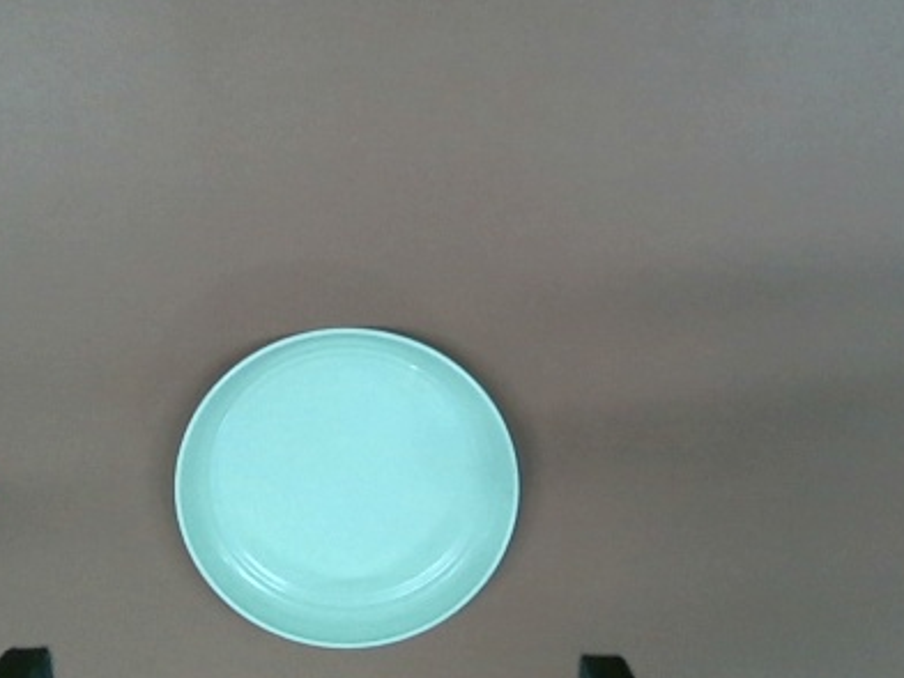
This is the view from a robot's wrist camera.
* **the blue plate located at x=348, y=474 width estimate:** 19.8 centimeters
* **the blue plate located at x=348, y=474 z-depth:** 53.2 centimeters
